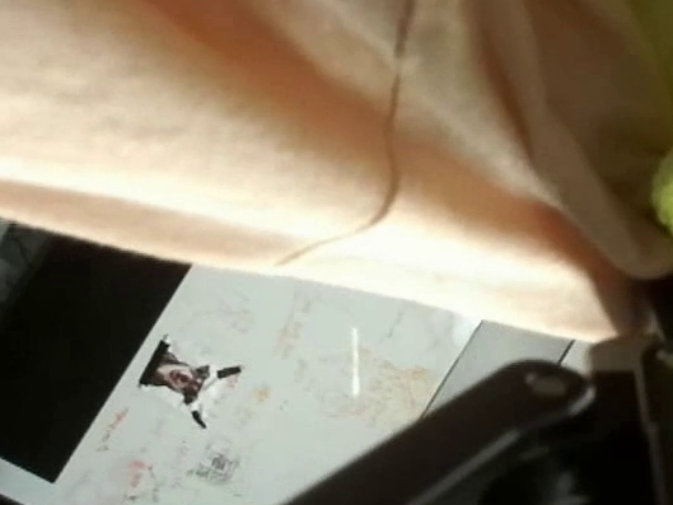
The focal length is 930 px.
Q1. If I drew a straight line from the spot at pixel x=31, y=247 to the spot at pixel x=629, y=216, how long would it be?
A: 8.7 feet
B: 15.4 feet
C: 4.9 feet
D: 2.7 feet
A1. A

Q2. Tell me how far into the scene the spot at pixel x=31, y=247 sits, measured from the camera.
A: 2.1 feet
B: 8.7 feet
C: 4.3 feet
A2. B

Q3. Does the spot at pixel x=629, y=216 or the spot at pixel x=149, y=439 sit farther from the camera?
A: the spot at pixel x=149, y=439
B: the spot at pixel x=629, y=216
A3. A

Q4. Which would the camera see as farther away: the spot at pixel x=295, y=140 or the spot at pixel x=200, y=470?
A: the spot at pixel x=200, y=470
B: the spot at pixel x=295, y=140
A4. A

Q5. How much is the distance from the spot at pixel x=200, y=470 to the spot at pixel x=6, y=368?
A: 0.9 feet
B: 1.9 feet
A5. B

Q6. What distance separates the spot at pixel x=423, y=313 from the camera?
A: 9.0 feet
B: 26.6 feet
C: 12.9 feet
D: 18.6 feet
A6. A

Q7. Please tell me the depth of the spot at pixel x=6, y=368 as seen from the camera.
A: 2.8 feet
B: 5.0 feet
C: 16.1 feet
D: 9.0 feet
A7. D

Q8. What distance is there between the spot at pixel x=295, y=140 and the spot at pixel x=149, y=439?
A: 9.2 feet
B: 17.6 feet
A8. A

